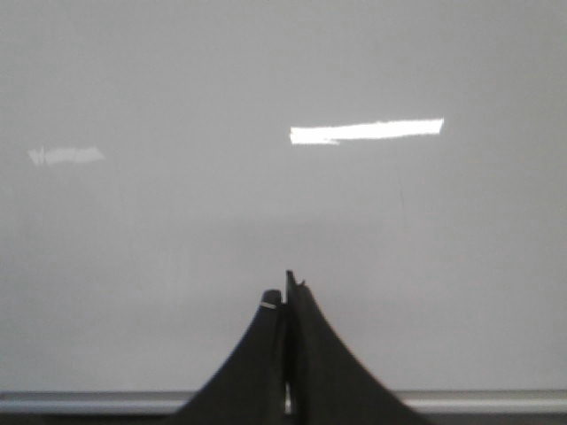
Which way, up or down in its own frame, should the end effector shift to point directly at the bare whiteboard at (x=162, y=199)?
Down
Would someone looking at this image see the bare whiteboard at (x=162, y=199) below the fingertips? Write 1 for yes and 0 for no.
0
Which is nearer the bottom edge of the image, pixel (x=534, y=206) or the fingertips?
The fingertips
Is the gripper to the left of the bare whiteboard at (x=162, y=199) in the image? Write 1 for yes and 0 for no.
0
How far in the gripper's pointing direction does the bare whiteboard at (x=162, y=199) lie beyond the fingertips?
Around 23.8cm
